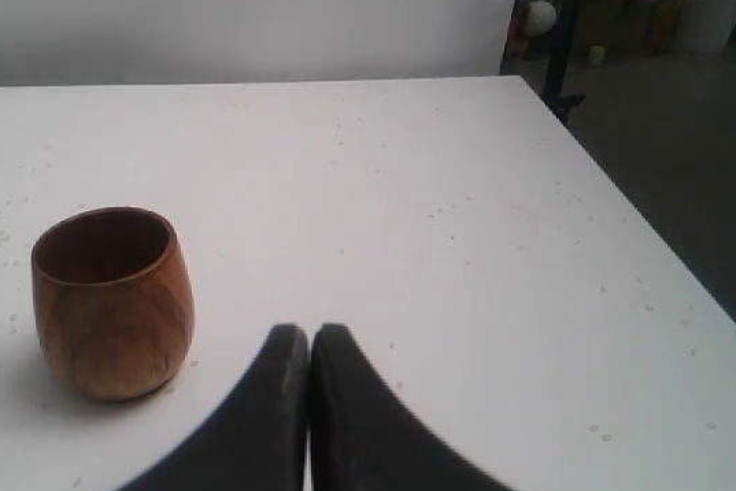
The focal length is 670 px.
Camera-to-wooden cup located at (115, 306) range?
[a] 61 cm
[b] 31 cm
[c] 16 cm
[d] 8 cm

b

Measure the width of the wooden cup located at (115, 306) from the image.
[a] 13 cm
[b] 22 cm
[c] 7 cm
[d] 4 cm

c

